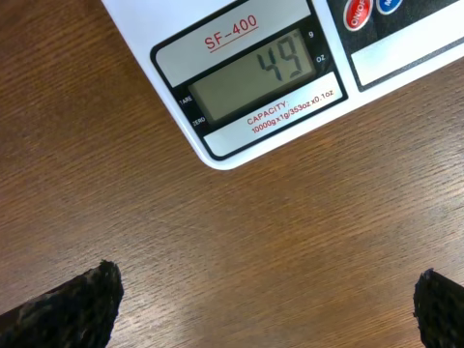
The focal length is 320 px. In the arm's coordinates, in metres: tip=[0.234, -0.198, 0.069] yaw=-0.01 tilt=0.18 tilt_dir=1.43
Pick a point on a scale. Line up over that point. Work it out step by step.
Scale: pixel (261, 67)
Going straight down, the gripper lands at: (270, 196)
Offset right in the picture: about -0.004 m
Offset up in the picture: about 0.066 m
Picture right, in the arm's axes = (cos(yaw), sin(yaw)) = (cos(-0.01), sin(-0.01)) = (1.000, -0.010)
Picture up, in the arm's axes = (-sin(yaw), cos(yaw)) = (0.010, 1.000)
Move = offset right * picture right + offset up * picture up = -0.004 * (1.000, -0.010) + 0.066 * (0.010, 1.000) = (-0.003, 0.066) m
Goal = tip + move = (0.234, -0.198) + (-0.003, 0.066) = (0.231, -0.132) m
Distance to move = sqrt((-0.003)^2 + 0.066^2) = 0.066 m
Lined up to begin with (within 0.02 m)? 0.066 >= 0.02, so no
